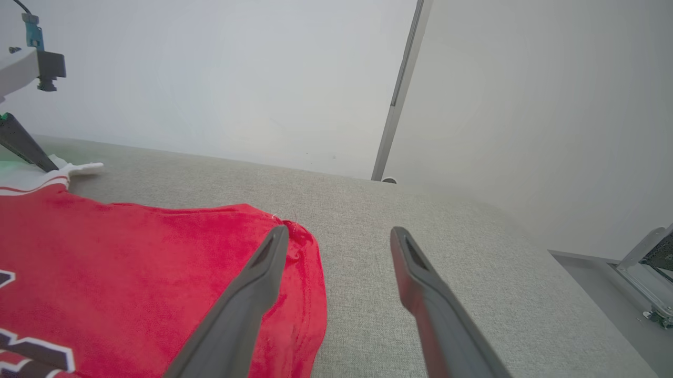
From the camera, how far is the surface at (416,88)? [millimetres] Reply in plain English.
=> From where the picture was taken, the surface at (416,88) is about 581 millimetres away.
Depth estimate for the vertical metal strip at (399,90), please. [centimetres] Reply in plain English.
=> The estimated depth of the vertical metal strip at (399,90) from the camera is 56.8 centimetres.
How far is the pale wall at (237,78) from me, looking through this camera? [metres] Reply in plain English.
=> The estimated depth of the pale wall at (237,78) from the camera is 0.512 metres.
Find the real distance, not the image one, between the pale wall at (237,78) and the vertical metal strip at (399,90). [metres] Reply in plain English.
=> The distance separating the pale wall at (237,78) and the vertical metal strip at (399,90) is roughly 0.340 metres.
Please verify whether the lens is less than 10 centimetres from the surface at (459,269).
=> No
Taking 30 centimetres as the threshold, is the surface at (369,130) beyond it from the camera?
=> Yes
